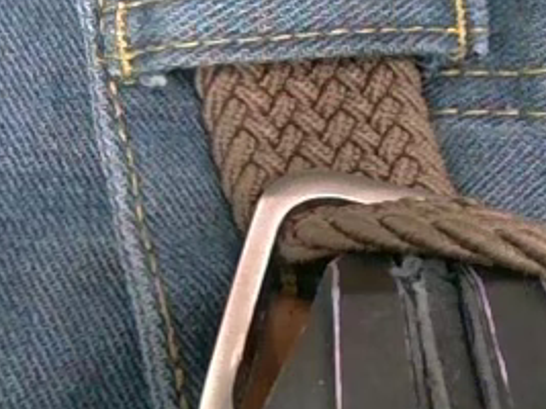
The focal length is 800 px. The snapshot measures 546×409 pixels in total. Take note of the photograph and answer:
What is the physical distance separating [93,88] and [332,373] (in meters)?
0.058

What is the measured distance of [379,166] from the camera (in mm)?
95

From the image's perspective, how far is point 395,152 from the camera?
0.096 metres

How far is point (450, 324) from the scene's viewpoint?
70 millimetres

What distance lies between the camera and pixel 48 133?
0.357ft

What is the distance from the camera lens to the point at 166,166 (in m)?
0.104

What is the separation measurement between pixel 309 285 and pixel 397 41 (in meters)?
0.037

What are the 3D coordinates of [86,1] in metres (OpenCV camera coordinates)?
(-0.025, -0.027, 0.108)

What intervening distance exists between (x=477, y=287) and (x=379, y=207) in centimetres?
1.5

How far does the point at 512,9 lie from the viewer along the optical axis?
4.34 inches

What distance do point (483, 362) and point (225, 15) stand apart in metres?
0.059

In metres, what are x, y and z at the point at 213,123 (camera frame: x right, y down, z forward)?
(-0.007, -0.010, 0.103)

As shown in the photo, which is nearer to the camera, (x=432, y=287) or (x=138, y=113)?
(x=432, y=287)

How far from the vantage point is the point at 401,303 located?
72mm

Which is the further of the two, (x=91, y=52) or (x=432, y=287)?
(x=91, y=52)

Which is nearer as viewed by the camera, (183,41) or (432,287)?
(432,287)

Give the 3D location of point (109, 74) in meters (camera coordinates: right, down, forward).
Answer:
(-0.021, -0.017, 0.105)

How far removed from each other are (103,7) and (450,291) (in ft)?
0.201

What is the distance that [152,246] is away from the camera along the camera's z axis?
0.100 m

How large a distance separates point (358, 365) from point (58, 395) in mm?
47

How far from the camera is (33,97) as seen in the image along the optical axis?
11.0 centimetres
